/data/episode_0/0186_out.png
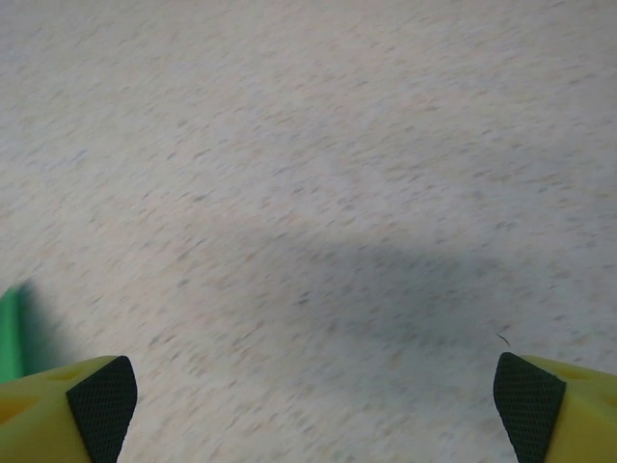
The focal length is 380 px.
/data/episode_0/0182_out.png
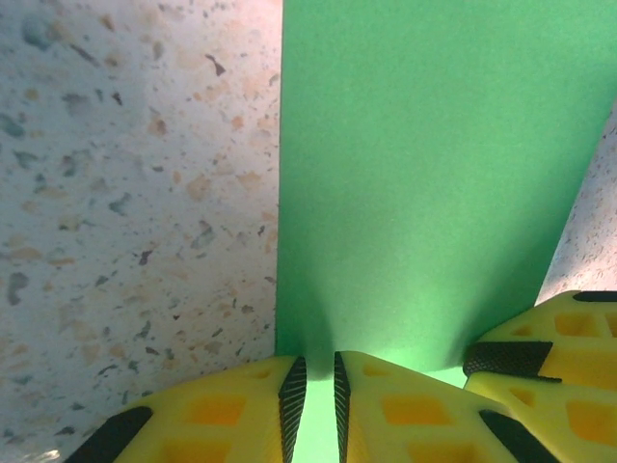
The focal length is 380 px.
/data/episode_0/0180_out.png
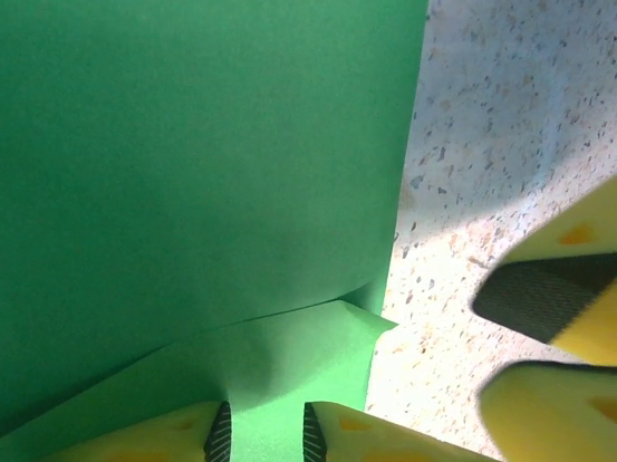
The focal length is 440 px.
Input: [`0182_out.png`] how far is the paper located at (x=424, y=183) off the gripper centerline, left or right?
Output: right by 2.5 cm
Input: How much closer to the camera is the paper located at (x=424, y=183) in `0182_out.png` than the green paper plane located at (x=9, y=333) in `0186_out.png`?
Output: 11.8 cm
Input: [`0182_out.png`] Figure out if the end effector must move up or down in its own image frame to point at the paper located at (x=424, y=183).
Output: up
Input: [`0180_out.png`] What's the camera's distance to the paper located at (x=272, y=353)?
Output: 9.1 cm
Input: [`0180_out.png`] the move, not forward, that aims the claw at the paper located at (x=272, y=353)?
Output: right by 0.1 cm, up by 1.5 cm
